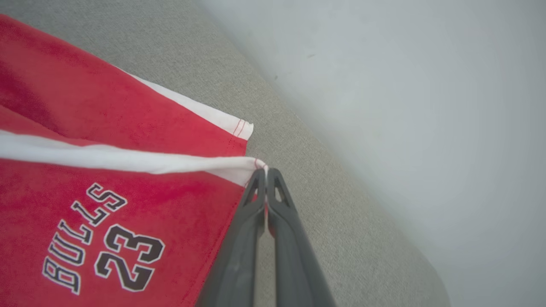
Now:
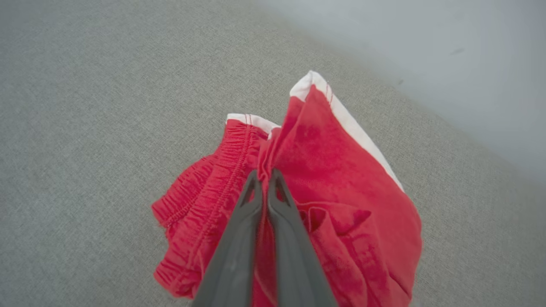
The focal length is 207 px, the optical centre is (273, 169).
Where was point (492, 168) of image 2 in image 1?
[282, 136]
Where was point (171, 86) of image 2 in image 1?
out of view
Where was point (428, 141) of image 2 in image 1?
[233, 101]
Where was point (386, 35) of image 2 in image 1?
[254, 30]
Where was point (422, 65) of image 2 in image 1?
[279, 65]
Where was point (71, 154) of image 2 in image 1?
out of view
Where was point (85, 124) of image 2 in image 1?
out of view
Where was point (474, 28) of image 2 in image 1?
[309, 39]
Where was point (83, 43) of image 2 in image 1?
out of view
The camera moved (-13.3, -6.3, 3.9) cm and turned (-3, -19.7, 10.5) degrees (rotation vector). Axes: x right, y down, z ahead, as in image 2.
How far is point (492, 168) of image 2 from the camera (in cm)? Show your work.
Match in image 1: (282, 136)
Lens distortion: too large to triangulate
Depth ≈ 20.0 cm
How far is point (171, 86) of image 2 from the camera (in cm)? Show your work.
Match in image 1: out of view, so can't triangulate
Depth ≈ 20.0 cm
